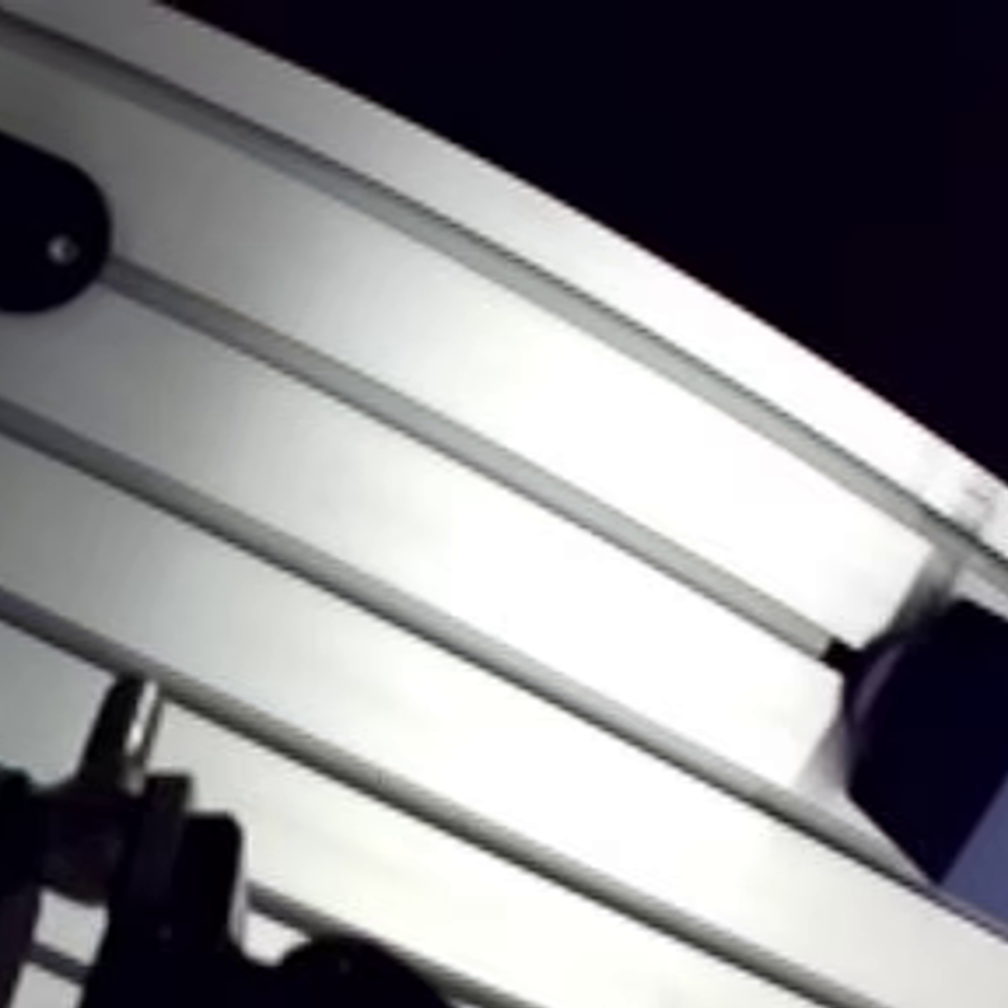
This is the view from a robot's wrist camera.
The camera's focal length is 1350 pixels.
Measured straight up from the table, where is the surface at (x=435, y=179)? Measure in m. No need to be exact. about 0.00 m
